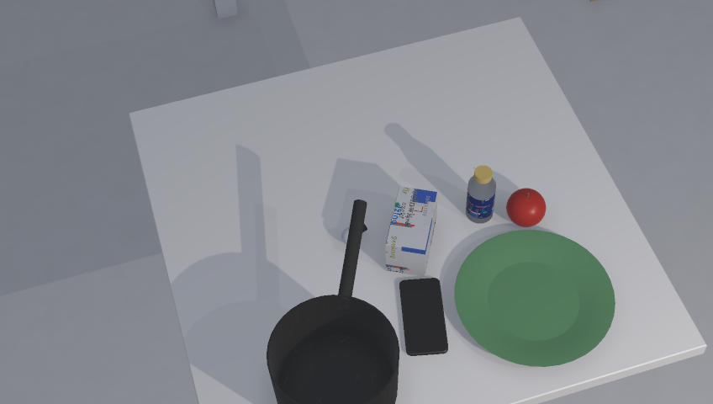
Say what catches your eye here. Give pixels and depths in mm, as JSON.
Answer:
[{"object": "pot", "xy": [335, 343], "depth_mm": 1757}, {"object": "phone", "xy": [423, 316], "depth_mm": 1776}]

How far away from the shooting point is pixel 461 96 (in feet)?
6.787

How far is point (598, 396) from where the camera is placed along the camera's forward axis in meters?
2.601

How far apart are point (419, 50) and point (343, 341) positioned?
66.6cm

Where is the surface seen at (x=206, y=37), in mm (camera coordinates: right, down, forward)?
(-465, -510, 3356)

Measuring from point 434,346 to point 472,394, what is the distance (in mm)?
100

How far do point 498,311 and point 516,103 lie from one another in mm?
461

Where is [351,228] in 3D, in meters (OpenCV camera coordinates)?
(-0.009, 0.042, 1.732)

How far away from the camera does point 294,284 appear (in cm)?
183.1

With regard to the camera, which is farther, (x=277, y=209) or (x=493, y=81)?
(x=493, y=81)

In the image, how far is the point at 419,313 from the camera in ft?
5.841

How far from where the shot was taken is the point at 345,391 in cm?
170.6

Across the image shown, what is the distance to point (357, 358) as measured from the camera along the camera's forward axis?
68.48 inches

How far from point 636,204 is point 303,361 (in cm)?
147.7

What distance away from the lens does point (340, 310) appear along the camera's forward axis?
1.711m

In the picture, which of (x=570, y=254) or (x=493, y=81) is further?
(x=493, y=81)

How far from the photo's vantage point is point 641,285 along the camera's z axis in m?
1.808
